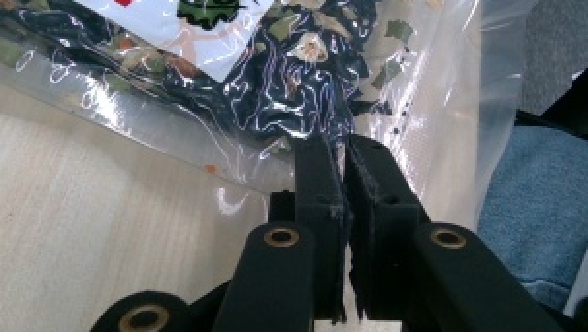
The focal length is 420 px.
farther from viewpoint the surface at (538,90) vs the surface at (228,37) = the surface at (538,90)
viewer distance to the surface at (10,294) = 11.0 cm
depth at the surface at (187,255) = 11.9 cm
deeper object, the surface at (365,26) vs the surface at (14,59) = the surface at (365,26)
